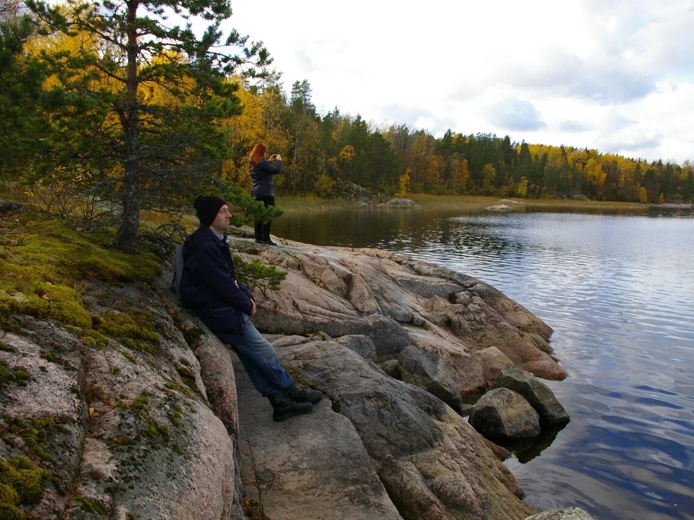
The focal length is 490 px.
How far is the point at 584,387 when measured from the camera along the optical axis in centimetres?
1236

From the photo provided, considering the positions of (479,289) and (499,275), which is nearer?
(479,289)

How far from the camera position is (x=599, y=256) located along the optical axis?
32675mm

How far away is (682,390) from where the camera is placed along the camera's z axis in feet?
39.7

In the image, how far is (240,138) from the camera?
49.2 m

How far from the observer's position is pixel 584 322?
58.0ft

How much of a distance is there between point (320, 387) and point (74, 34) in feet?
20.5

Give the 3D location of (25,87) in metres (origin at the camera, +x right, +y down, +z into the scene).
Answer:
(-3.90, -2.10, 6.07)

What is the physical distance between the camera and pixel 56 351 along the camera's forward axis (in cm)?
384

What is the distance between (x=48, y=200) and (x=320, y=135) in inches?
2719

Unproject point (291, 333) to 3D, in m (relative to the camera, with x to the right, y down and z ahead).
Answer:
(-1.11, 1.46, 9.84)

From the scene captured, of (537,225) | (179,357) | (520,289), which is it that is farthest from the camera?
(537,225)

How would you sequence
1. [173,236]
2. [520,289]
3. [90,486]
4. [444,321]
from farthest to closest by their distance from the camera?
[520,289]
[444,321]
[173,236]
[90,486]

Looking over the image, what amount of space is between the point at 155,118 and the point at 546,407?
30.8 feet

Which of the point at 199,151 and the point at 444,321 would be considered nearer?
the point at 199,151

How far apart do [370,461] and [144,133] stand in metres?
6.32

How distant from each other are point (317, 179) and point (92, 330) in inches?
2765

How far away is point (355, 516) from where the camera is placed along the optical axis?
4.99m

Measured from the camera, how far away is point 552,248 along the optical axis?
3608cm

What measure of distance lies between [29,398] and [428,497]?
446cm

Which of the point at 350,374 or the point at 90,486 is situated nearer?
the point at 90,486

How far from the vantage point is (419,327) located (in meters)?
14.1

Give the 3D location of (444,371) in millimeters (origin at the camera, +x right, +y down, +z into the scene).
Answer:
(2167, 2476, 10921)
